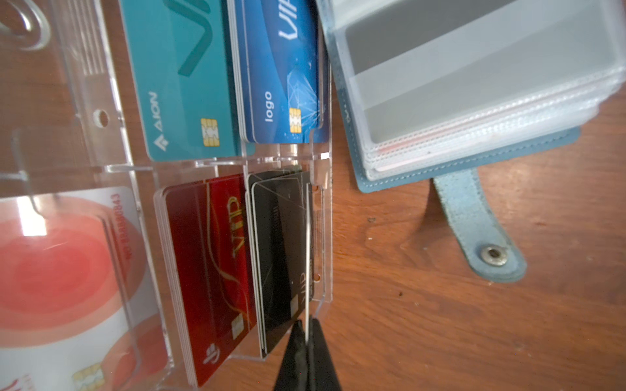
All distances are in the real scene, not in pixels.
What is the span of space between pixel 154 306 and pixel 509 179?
0.640 ft

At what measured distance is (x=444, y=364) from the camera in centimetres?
15.6

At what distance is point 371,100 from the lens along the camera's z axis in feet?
0.334

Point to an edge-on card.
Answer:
[307,253]

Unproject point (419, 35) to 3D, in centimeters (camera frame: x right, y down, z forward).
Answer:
(4.9, -6.8, 9.5)

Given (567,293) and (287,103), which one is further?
(567,293)

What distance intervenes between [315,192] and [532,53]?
4.42 inches

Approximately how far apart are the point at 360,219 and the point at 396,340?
0.292ft

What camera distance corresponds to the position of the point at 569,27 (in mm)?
81

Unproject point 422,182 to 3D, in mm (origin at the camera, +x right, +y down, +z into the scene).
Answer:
(69, -12, 132)

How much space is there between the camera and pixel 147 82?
0.258ft

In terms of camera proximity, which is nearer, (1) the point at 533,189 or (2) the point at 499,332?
(1) the point at 533,189

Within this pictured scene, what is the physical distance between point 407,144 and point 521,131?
4.9 centimetres

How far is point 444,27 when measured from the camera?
0.092 metres

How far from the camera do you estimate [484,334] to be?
0.473ft

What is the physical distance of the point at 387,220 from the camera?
142 millimetres

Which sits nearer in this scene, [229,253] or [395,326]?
[229,253]

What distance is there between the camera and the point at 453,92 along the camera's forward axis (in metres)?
0.093
